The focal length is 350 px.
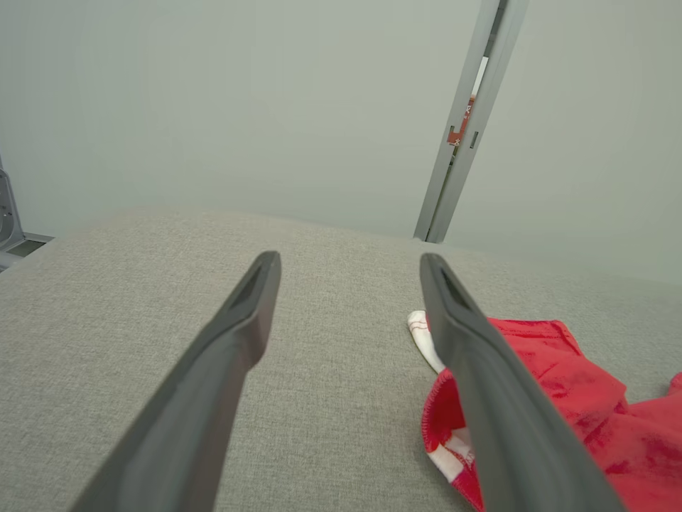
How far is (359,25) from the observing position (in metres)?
0.62

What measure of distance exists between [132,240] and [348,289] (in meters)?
0.25

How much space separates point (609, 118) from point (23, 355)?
961mm

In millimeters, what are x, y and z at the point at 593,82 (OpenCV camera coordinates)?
(495, -341, 655)

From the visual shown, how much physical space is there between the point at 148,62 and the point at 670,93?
3.420 ft

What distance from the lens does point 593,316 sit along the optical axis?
15.59 inches

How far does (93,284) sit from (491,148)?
2.397ft

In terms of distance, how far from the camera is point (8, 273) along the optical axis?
1.055ft

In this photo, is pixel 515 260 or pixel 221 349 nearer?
pixel 221 349

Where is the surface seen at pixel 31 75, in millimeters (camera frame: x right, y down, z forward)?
(-635, -370, 663)

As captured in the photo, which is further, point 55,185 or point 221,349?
point 55,185

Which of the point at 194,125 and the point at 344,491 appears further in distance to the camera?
the point at 194,125

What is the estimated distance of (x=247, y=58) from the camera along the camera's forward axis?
65.0 centimetres

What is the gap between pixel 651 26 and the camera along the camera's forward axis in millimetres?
604

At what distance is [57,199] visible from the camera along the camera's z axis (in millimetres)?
797

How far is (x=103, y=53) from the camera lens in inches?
25.40

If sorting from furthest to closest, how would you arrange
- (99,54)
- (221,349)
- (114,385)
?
1. (99,54)
2. (114,385)
3. (221,349)

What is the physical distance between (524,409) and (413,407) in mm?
204

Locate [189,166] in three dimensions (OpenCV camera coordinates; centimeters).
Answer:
(-33.5, -19.9, 75.2)

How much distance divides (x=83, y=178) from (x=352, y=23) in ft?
2.23

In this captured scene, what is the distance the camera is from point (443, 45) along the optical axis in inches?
25.00

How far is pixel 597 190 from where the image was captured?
2.498ft

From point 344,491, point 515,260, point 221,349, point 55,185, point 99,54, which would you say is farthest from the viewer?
point 55,185
